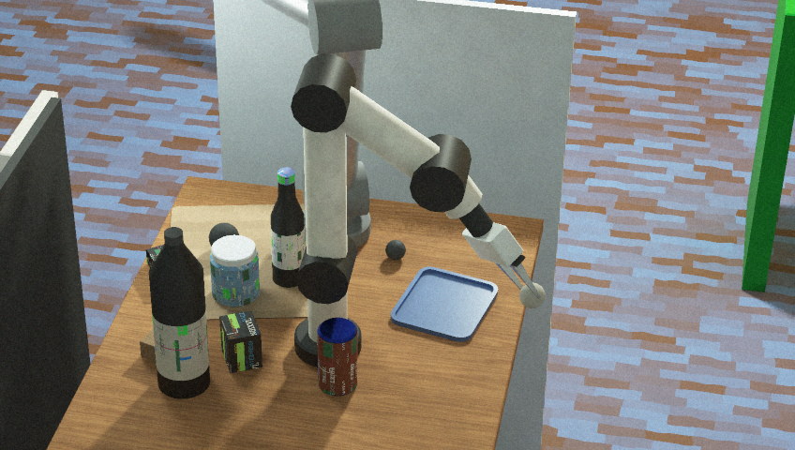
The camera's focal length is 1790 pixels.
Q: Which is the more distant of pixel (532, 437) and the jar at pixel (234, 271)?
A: Pixel (532, 437)
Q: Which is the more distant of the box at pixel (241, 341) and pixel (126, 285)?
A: Pixel (126, 285)
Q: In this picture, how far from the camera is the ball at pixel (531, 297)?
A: Approximately 2.96 meters
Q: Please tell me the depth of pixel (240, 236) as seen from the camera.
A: Approximately 3.19 meters
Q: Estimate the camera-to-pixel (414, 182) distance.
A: Approximately 2.82 meters
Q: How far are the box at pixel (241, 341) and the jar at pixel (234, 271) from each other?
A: Approximately 0.17 meters
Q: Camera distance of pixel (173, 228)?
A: Approximately 2.86 meters
